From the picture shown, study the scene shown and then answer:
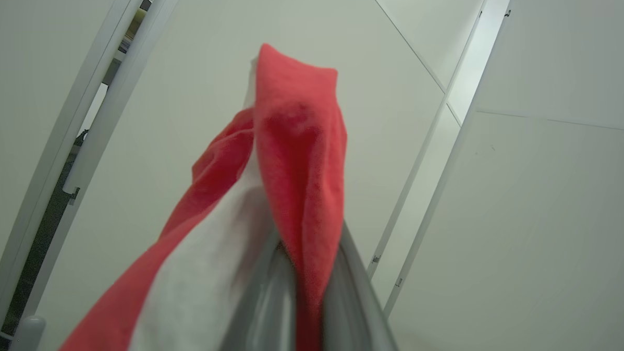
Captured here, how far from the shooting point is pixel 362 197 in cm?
94.6

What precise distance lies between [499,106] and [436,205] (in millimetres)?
446

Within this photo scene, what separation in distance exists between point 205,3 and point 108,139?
31.2 centimetres

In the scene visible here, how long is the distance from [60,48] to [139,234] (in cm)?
35.2

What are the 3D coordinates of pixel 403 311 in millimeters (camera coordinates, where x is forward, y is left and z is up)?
(1003, -358, -536)

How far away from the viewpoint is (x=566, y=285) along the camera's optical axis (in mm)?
674

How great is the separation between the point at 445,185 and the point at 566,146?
0.384 m

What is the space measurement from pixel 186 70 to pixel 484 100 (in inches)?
41.88

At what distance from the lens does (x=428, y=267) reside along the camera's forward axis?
97.7cm

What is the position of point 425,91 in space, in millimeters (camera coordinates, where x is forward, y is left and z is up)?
(1045, -469, 351)

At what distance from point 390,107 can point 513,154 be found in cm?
46.0

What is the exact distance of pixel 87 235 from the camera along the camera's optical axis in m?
0.458

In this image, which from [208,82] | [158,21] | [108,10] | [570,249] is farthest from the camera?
[570,249]

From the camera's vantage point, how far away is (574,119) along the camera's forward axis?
778mm

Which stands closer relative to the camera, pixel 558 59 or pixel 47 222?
pixel 47 222

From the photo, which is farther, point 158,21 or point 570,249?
point 570,249

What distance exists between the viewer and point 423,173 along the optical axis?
1.108m

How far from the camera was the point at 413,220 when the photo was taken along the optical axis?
1097 millimetres

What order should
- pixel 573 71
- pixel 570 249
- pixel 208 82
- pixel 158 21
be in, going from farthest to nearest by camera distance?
pixel 573 71 > pixel 570 249 > pixel 208 82 > pixel 158 21

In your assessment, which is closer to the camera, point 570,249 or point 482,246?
point 570,249

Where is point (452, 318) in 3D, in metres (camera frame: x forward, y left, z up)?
(0.872, -0.486, -0.496)

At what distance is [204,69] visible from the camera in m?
0.508

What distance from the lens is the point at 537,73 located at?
0.885m
